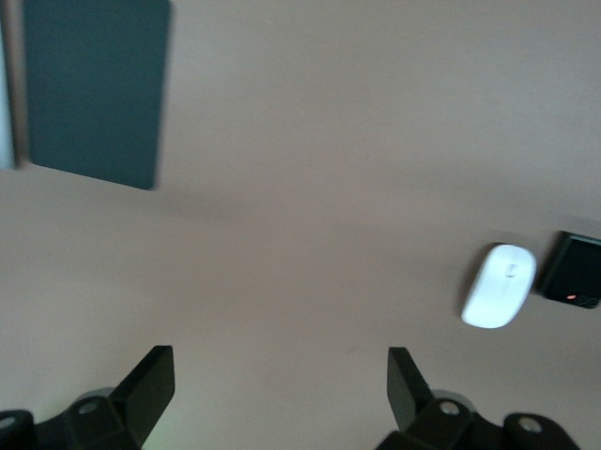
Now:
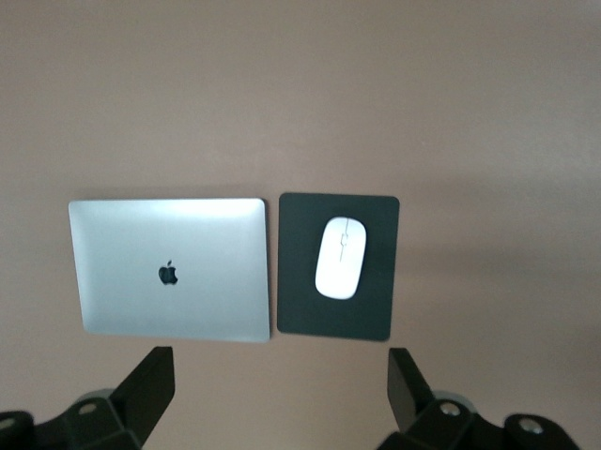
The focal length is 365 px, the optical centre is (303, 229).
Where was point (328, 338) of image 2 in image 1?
[85, 177]
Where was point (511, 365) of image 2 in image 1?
[287, 238]
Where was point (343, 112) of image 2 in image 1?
out of view
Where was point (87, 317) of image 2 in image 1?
out of view
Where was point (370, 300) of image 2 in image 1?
[134, 136]
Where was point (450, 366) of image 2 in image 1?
[221, 230]
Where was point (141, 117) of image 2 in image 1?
out of view
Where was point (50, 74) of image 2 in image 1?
out of view
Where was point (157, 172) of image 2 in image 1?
out of view
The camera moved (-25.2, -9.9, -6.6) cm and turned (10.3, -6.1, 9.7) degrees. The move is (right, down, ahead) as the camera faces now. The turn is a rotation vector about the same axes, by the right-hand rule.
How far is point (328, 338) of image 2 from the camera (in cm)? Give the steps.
In image 1: (85, 177)
Lens distortion: small
Without the rotation = (85, 177) rotated by (-10.3, 6.1, -9.7) degrees = (135, 276)
Disparity in x = 135 − 328 = -193 px
Pixels from centre = 135 − 303 = -168 px
Depth = (focal length × move right − pixels from centre × move ahead) ÷ disparity = (365 × (-25.2) − (-168) × (-6.6)) ÷ (-193) = (-9198 − 1108.8) ÷ (-193) = -10306.8 ÷ (-193) = 53.4 cm
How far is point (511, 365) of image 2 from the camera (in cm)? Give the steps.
In image 1: (287, 238)
Lens distortion: small
Without the rotation = (287, 238) rotated by (-10.3, 6.1, -9.7) degrees = (333, 304)
Disparity in x = 333 − 511 = -178 px
Pixels from centre = 333 − 303 = 30 px
Depth = (focal length × move right − pixels from centre × move ahead) ÷ disparity = (365 × (-25.2) − 30 × (-6.6)) ÷ (-178) = (-9198 − (-198)) ÷ (-178) = -9000 ÷ (-178) = 50.6 cm
